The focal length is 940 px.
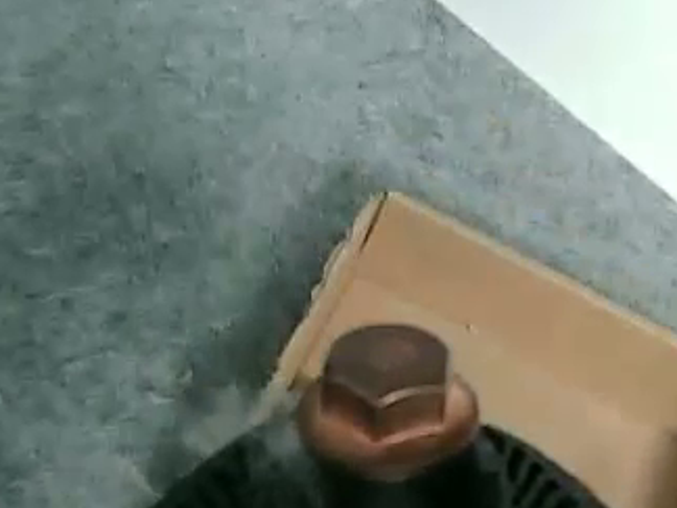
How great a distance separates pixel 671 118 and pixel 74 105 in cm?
24.0

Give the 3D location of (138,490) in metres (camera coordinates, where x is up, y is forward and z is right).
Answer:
(-0.075, 0.307, -0.063)

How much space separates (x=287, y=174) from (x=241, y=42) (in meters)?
0.066

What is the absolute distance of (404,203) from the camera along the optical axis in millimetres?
316

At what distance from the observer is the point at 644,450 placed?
0.346 metres

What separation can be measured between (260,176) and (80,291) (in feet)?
0.265

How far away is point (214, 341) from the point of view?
0.336 metres

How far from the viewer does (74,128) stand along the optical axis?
365 millimetres

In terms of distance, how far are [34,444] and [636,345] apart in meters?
0.200

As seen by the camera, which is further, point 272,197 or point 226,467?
point 272,197

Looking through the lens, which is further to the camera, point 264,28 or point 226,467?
point 264,28

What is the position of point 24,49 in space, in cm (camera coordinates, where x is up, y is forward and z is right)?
(7.8, 37.7, -11.9)

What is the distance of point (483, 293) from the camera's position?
33.4 centimetres

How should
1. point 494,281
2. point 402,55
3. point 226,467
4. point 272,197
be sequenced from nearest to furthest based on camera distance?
point 226,467 → point 494,281 → point 272,197 → point 402,55

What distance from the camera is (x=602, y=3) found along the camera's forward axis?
37.7cm

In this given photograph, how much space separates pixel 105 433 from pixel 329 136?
0.148 meters

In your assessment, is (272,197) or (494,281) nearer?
(494,281)

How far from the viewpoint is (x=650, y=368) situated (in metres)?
0.325

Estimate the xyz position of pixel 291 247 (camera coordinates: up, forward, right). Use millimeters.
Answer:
(2, 360, -18)

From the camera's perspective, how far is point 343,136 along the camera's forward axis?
39.0 centimetres

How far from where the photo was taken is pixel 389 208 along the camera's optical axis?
1.050ft

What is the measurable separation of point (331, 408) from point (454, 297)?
9.43 inches

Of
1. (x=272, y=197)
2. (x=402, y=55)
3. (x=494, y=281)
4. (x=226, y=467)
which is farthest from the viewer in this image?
(x=402, y=55)
